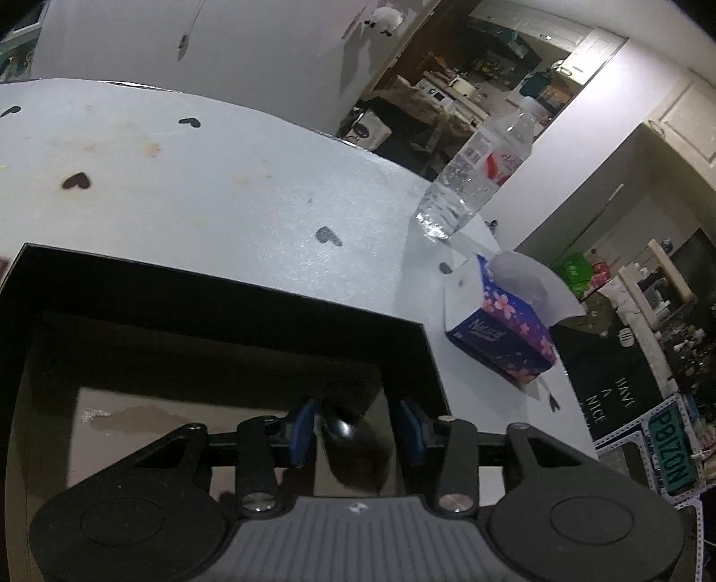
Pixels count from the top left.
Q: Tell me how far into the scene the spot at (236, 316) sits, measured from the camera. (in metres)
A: ~0.141 metres
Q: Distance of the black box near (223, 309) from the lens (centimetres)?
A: ~13.6 centimetres
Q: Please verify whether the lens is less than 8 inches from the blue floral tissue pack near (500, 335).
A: no
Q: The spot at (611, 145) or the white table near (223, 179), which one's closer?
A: the white table near (223, 179)
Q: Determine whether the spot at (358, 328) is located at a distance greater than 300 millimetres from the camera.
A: no
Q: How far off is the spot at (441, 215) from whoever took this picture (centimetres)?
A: ~39.1 centimetres
